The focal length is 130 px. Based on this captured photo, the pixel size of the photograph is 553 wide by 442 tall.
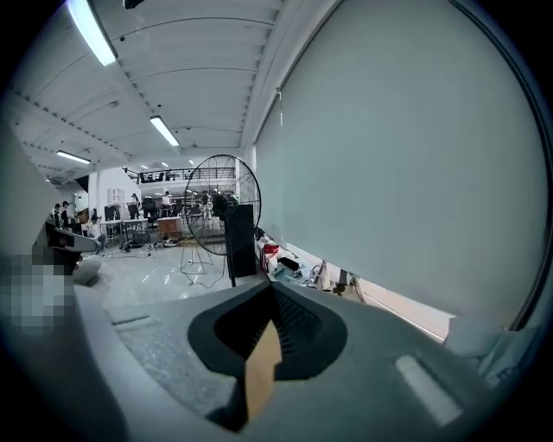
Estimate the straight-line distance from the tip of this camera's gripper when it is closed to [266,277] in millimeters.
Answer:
1844

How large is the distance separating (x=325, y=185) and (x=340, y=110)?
1.559 ft

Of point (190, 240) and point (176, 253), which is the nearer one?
point (176, 253)

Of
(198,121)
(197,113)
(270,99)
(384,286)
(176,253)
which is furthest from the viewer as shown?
(176,253)

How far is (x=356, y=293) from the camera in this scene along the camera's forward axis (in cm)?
57.6

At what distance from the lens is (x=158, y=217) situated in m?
3.43

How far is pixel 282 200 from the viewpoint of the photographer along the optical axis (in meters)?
1.46

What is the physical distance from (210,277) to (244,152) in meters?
3.30

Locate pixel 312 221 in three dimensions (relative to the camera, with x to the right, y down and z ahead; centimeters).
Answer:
(29.7, 3.1, 96.6)

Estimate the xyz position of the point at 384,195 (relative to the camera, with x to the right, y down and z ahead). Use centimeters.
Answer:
(47.9, -9.4, 46.1)

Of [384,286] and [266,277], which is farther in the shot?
[266,277]

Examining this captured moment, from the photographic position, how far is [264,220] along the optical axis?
230.6 cm

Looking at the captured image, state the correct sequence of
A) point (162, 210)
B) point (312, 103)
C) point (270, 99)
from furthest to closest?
point (162, 210) > point (270, 99) > point (312, 103)

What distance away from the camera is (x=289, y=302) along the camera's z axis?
8.4 cm

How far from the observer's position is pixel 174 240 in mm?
3120

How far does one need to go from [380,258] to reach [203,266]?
7.839 feet

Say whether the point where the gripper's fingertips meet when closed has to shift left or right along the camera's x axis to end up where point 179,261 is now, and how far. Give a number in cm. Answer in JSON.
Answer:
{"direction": "left", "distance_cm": 179.5}

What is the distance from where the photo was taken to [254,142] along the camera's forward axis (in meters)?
2.86

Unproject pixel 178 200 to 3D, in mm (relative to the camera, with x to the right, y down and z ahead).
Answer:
(-3272, -574, 3922)

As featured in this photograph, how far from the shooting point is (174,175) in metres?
3.90

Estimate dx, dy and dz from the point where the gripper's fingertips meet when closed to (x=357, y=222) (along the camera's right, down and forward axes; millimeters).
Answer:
(439, -27, 497)

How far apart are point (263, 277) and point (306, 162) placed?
1570 mm

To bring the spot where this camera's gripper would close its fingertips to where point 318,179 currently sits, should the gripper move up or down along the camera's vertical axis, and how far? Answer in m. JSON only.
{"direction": "up", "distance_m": 0.323}

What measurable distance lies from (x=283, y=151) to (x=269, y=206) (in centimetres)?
87.7

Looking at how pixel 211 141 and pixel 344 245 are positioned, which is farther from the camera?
pixel 211 141

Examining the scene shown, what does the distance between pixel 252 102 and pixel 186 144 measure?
231.2cm

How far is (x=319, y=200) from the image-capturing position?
0.88 metres
